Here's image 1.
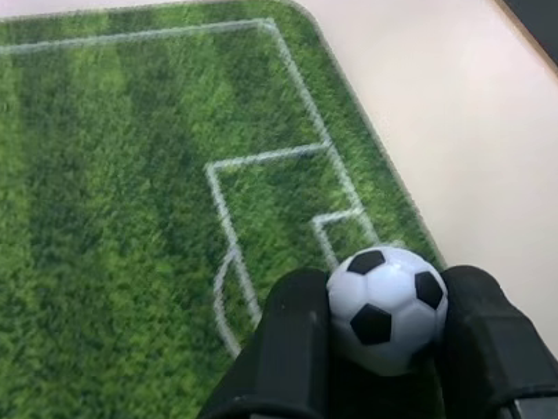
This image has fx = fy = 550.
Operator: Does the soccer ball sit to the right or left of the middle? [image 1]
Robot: Right.
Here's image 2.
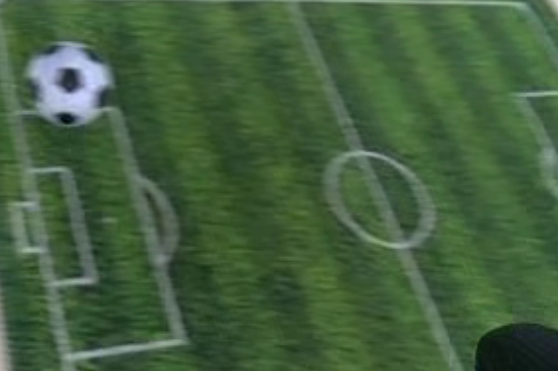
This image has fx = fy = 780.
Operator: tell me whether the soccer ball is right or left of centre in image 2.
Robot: Left.
